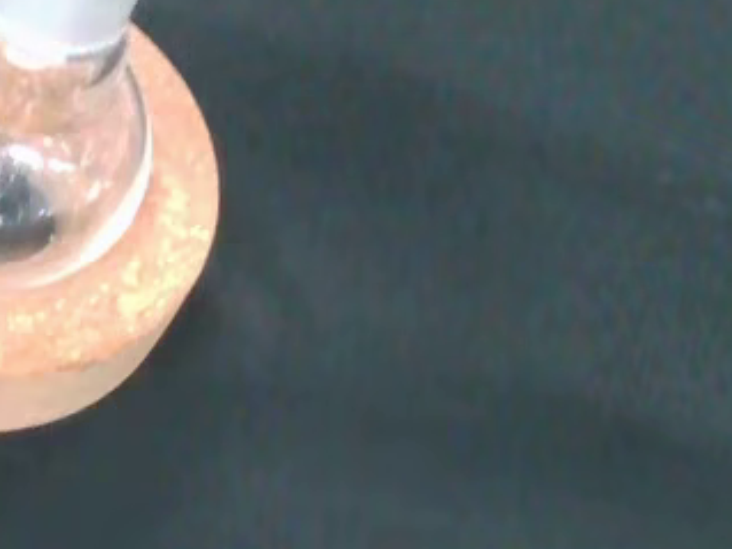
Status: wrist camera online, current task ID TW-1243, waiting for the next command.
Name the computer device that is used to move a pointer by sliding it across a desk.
A mouse
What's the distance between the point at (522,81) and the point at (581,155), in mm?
21 mm
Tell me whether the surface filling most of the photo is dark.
Yes, it is dark.
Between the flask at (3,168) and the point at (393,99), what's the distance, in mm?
111 mm
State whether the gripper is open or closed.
I can't tell, because the gripper isn't visible in the photo.
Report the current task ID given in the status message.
The current task ID is TW-1243.
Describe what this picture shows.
Part of a clear glass flask rests on a tan, cork-like ring at the left edge, with a plain dark surface filling the rest of the view.
